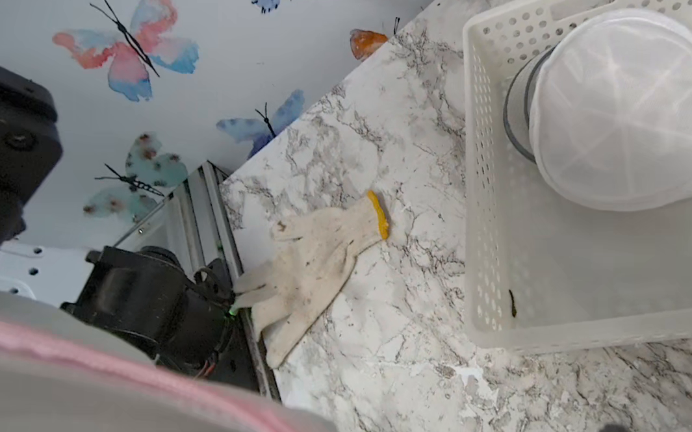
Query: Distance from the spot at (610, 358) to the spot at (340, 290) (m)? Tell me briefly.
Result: approx 0.279 m
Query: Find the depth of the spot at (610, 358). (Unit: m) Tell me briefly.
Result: Around 0.299 m.
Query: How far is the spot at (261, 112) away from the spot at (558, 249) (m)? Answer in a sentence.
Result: That's roughly 0.547 m.
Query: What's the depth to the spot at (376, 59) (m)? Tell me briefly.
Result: About 0.661 m from the camera.
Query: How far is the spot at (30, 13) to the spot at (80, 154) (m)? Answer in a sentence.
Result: It's about 0.178 m.
